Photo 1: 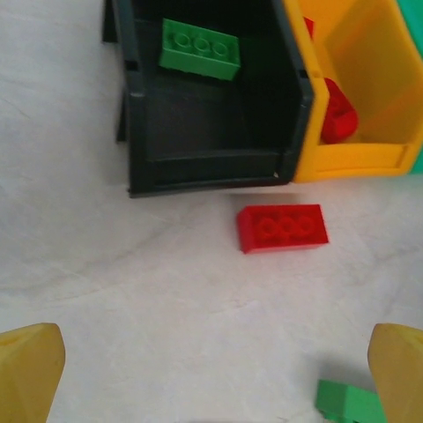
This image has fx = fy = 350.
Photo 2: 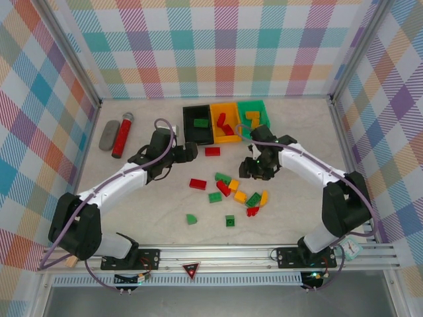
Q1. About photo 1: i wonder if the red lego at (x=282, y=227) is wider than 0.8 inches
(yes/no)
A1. yes

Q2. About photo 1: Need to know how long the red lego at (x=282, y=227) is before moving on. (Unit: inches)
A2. 2.7

